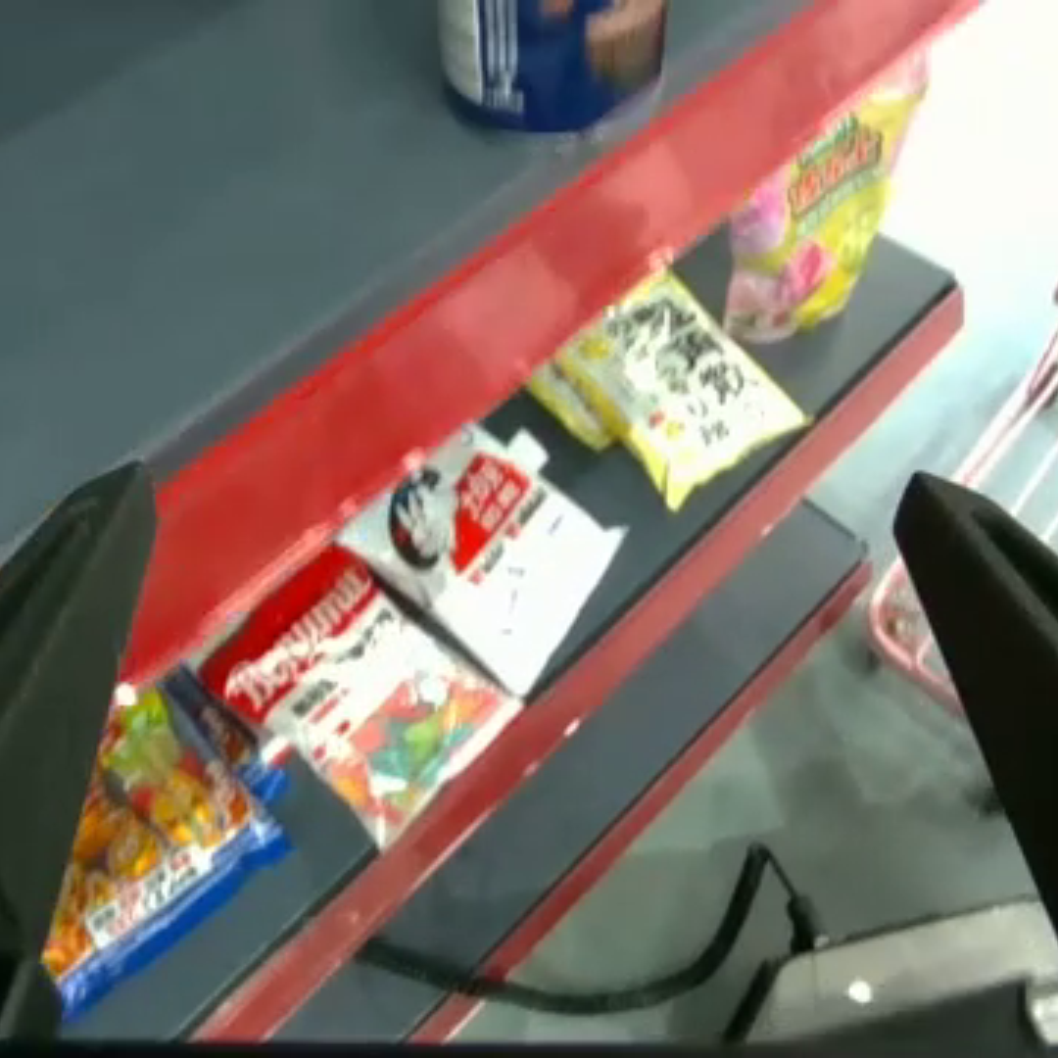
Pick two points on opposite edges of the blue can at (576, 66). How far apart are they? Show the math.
Real size ≈ 5.9 cm
Endpoints: (445, 66), (659, 66)
Size in the image = 659 - 445 = 214 px
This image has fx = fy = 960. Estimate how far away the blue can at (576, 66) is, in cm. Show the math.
Distance = focal length · real size / size in the image = 960 · 5.9 / 214 = 26.5 cm
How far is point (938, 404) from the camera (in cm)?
128.8
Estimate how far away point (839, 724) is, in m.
1.121
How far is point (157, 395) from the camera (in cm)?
24.1
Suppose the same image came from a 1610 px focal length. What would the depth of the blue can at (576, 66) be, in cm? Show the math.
Distance = focal length · real size / size in the image = 1610 · 5.9 / 214 = 44.4 cm
